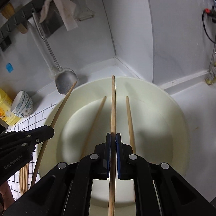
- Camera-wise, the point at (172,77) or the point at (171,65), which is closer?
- The point at (171,65).
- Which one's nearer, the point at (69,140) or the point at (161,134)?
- The point at (161,134).
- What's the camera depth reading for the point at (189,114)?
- 20.9 centimetres.
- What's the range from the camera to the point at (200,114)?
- 19.7 centimetres.
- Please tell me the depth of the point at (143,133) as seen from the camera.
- 19.2 centimetres.
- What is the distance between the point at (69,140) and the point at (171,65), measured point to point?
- 31.0 centimetres.
